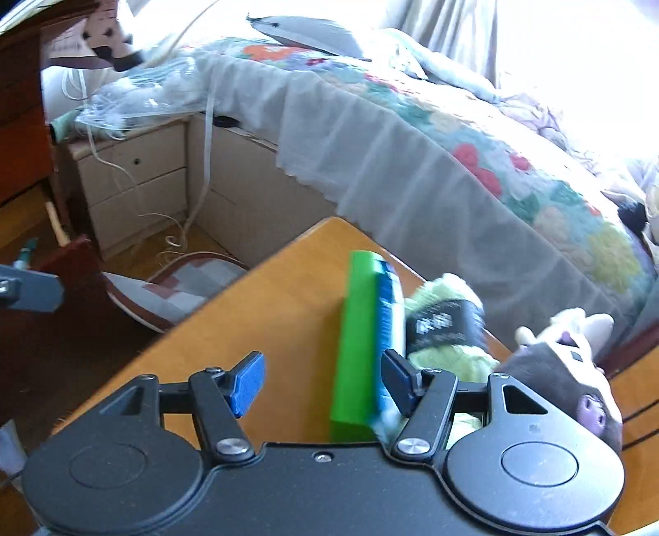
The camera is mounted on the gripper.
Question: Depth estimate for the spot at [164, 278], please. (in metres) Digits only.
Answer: 0.765

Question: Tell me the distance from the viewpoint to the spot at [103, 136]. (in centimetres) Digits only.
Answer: 50.1

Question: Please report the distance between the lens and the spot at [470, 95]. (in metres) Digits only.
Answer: 0.838

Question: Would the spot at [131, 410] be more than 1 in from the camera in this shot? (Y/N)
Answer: Y.

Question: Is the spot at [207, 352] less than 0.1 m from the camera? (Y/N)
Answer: N.

